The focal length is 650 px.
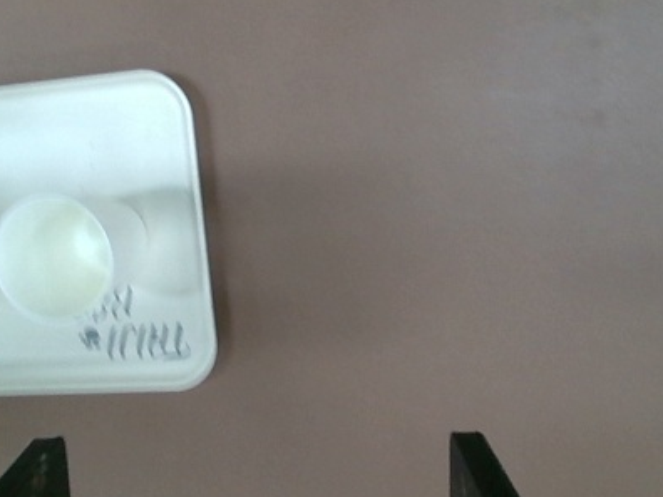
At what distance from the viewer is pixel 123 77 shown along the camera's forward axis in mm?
429

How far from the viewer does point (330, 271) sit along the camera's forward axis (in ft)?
1.453

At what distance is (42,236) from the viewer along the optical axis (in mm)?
418

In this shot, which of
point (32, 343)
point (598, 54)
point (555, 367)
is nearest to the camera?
point (598, 54)

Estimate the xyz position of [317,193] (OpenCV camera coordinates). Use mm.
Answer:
(-10, -37, 435)

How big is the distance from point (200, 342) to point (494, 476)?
35.1 centimetres

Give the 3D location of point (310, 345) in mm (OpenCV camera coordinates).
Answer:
(-15, 67, 453)

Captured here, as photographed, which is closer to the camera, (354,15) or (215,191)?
(354,15)

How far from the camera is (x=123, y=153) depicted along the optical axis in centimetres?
44.2

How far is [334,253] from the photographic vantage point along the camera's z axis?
44.0cm

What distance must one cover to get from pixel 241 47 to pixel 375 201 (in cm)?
13.6

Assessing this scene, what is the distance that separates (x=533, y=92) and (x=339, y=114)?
4.87 inches

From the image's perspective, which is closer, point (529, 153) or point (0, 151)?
point (529, 153)

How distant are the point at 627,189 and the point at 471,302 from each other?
0.120 meters

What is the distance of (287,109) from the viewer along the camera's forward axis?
0.427m

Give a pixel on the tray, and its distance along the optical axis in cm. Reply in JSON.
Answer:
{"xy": [148, 124], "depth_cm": 43.6}

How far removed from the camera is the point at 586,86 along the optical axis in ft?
1.328

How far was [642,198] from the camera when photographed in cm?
41.3
